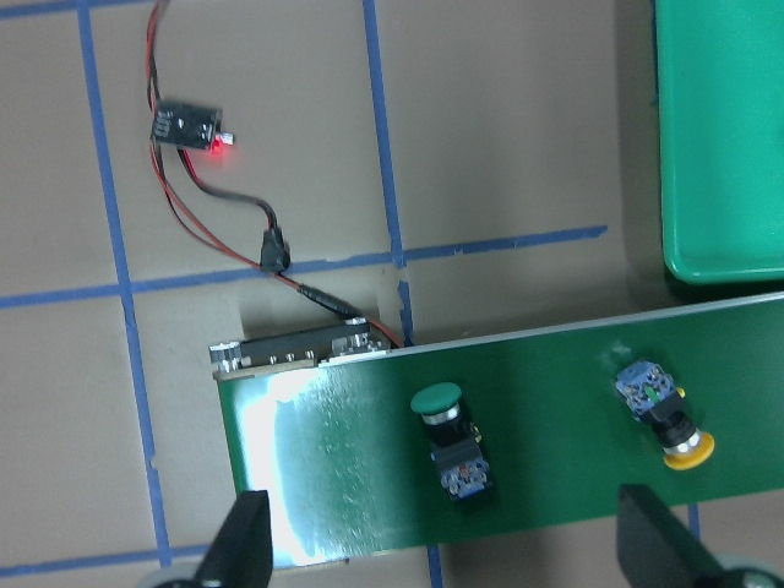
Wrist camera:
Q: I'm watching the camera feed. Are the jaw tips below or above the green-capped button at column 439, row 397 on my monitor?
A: below
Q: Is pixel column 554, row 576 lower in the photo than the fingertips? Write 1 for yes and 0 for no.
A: 1
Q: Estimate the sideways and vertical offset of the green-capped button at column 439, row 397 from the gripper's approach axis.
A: 18 millimeters right, 49 millimeters down
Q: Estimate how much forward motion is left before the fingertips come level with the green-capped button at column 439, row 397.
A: 263 millimeters
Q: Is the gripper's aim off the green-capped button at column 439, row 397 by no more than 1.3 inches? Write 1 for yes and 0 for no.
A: 0
